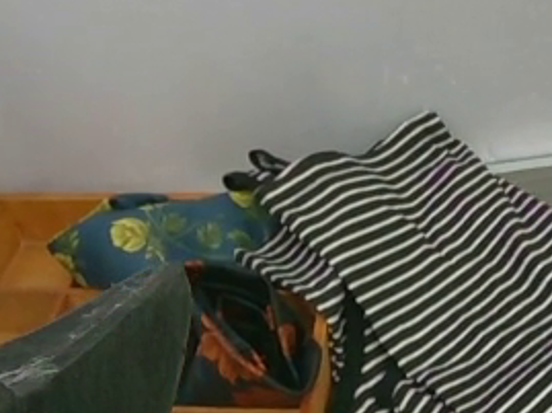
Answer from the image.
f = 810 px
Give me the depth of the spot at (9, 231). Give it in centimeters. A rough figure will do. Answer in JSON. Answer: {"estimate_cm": 62}
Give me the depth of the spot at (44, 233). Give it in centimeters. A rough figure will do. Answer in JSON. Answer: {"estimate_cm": 62}
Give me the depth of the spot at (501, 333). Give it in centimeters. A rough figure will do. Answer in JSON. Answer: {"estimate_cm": 49}
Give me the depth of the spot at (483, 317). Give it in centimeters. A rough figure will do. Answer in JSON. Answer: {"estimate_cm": 50}
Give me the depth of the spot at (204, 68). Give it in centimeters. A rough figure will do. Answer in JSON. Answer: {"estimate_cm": 58}
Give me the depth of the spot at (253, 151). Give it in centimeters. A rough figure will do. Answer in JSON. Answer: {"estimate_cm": 58}
